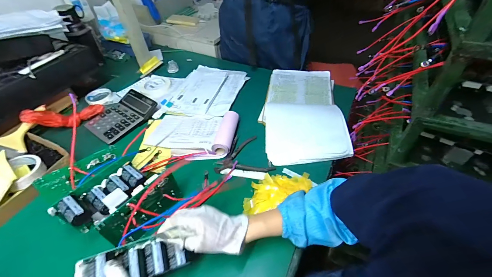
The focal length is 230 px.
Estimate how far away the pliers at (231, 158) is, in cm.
60.1
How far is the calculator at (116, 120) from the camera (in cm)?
72.2
